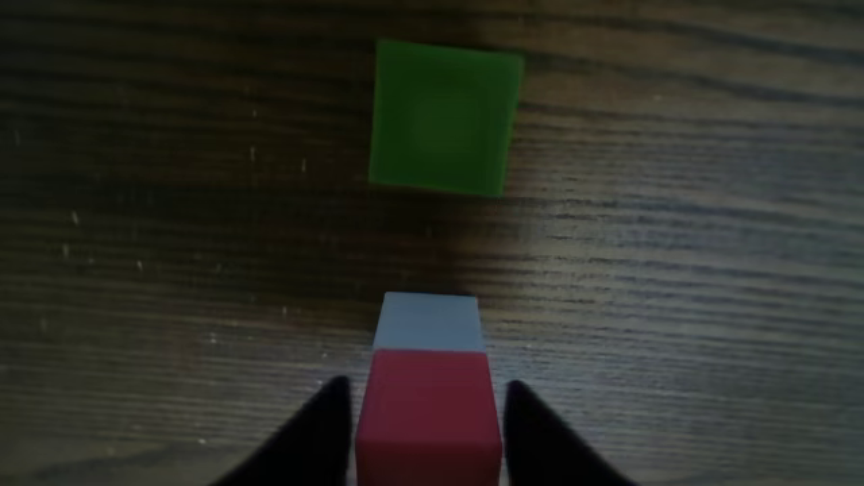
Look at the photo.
Cropping in from just one edge, from which edge, bottom or top, would the red cube at pixel (428,421) survive longer than the grey cube at pixel (428,321)?
Answer:
top
Suppose you tipped the photo onto its side so its top edge faced right. Which of the red cube at pixel (428,421) or the grey cube at pixel (428,321) would sit nearer the right edge?
Answer:
the grey cube
